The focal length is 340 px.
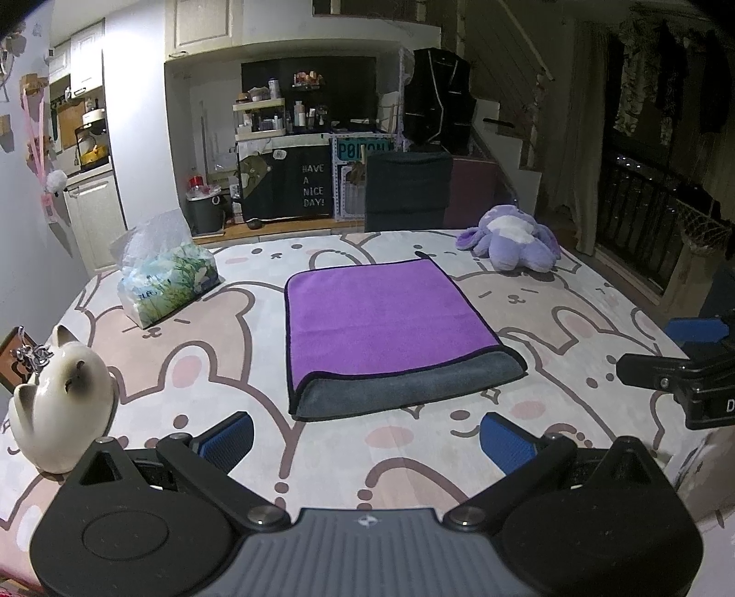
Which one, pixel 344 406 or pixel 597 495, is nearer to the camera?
pixel 597 495

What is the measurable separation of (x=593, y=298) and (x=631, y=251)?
2545 millimetres

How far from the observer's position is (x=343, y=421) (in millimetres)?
361

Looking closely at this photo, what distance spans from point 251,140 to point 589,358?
2137mm

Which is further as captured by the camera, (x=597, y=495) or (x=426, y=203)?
(x=426, y=203)

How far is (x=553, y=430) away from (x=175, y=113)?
2.43m

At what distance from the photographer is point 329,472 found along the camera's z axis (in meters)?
0.31

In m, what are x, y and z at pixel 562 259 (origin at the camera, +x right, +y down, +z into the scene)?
(0.472, -0.181, 0.711)

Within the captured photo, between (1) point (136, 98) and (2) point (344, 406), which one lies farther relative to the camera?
(1) point (136, 98)

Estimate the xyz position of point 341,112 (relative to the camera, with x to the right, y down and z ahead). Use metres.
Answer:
(-0.175, -1.592, 2.074)

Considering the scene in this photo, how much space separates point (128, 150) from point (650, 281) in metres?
3.89

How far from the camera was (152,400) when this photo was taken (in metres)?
0.37

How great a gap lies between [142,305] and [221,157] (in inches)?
86.44

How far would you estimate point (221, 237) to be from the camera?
207.1 centimetres

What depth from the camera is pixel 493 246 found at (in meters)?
0.64

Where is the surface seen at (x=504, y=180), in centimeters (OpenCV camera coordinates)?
(101.5, -113.4, 218.1)

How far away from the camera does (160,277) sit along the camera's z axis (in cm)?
47.7

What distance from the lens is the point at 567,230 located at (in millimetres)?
2558

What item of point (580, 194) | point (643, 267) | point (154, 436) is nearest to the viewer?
point (154, 436)

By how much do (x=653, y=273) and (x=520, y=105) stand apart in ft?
5.57

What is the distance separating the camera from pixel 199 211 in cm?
198.0

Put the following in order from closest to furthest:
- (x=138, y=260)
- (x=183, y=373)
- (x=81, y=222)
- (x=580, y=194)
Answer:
(x=183, y=373) < (x=138, y=260) < (x=81, y=222) < (x=580, y=194)

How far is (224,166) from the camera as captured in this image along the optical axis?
84.69 inches
